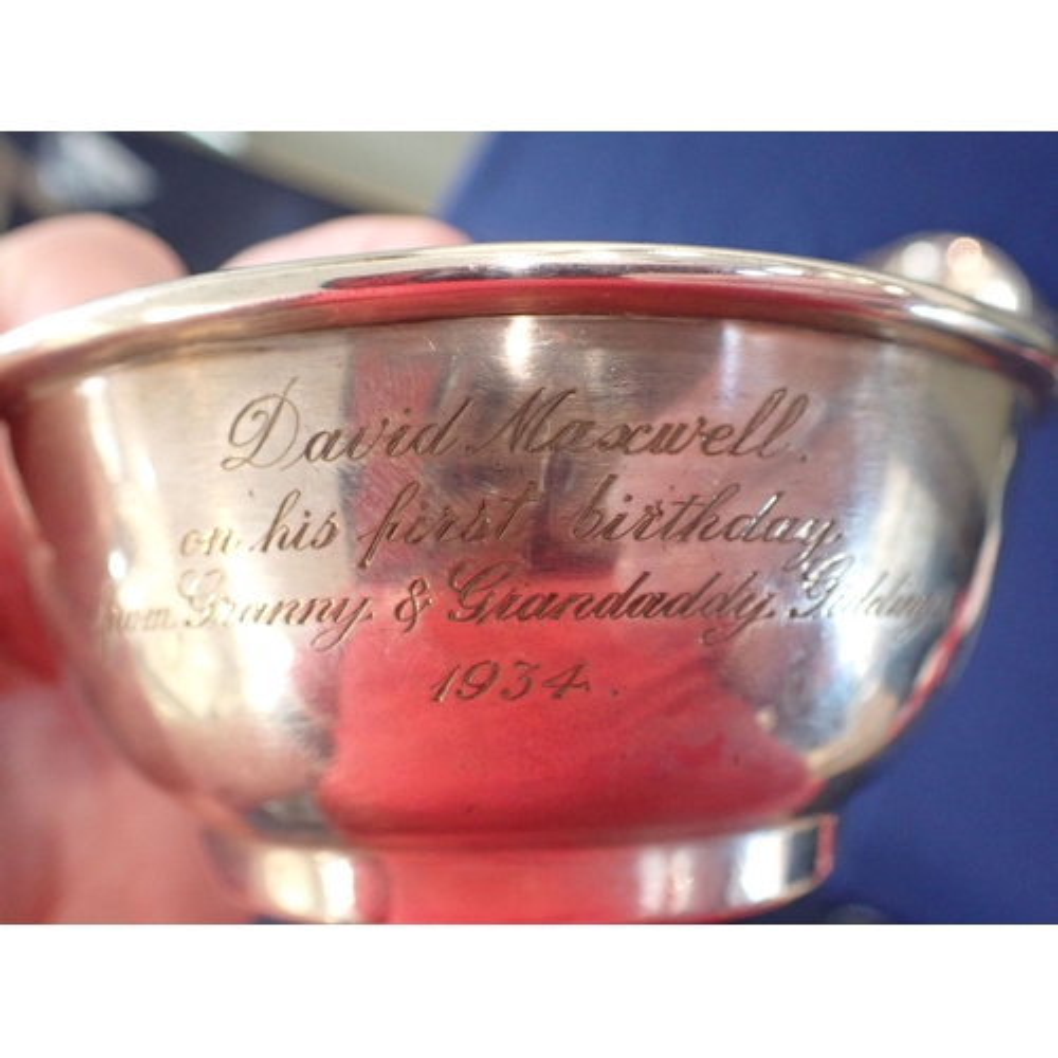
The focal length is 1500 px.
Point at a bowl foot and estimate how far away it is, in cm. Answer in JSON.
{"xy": [530, 879], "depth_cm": 11.4}
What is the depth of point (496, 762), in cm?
10.8
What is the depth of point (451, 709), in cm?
10.8
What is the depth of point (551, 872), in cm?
11.4
